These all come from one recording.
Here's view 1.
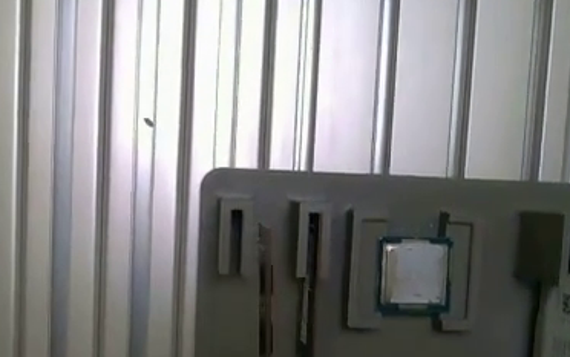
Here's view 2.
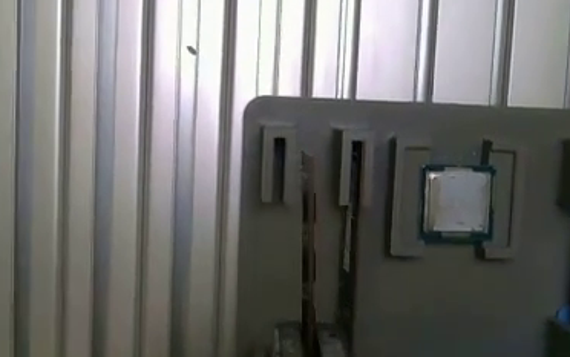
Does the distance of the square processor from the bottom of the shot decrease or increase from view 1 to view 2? increase
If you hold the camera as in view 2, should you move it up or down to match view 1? up
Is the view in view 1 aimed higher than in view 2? yes
